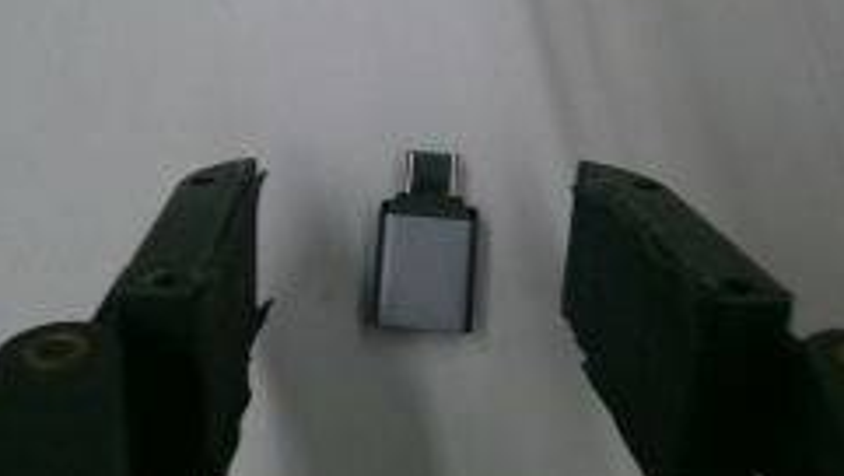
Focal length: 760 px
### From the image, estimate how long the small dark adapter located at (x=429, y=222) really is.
1.0 in.

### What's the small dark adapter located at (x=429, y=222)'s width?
0.5 in.

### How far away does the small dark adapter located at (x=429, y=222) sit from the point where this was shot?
4.4 in.

